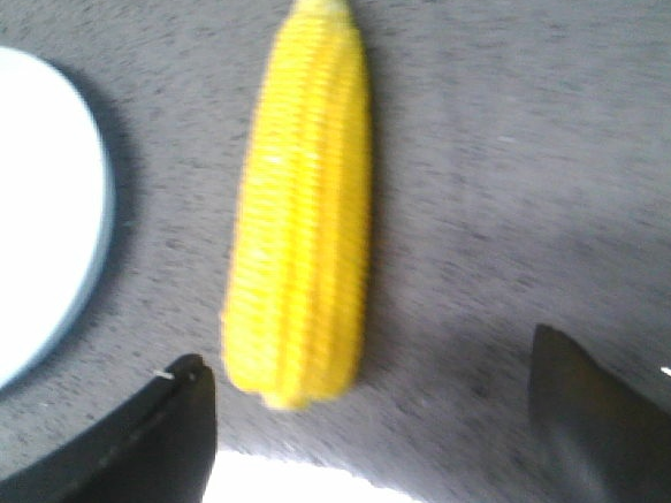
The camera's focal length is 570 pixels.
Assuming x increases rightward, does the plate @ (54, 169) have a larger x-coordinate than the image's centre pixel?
no

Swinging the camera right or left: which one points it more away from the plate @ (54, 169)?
right

